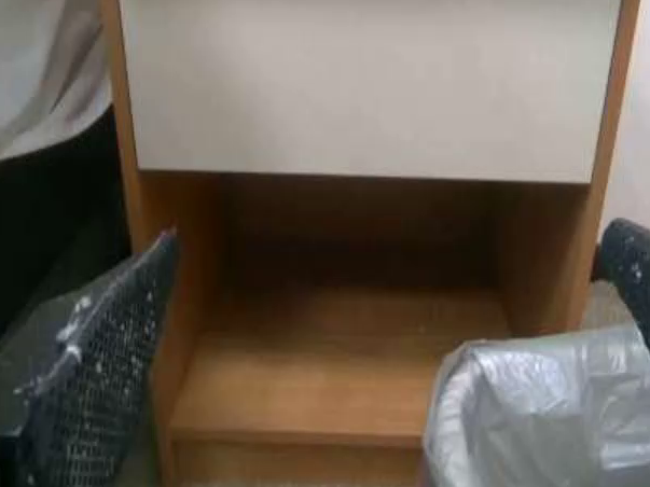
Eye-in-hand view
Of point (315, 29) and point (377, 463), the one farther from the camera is point (377, 463).
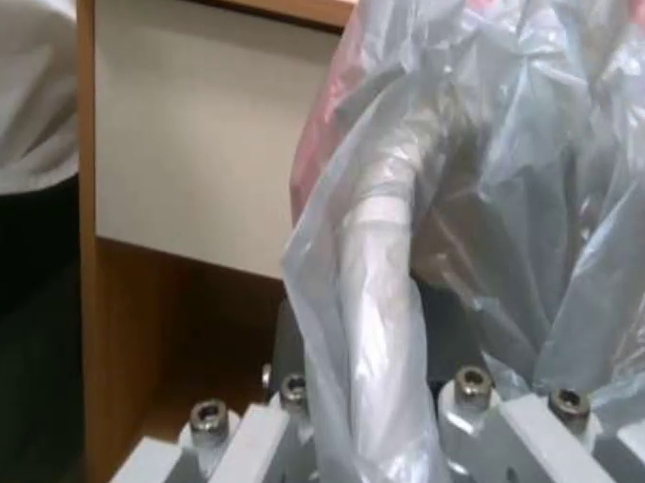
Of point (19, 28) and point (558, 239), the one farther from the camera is point (19, 28).
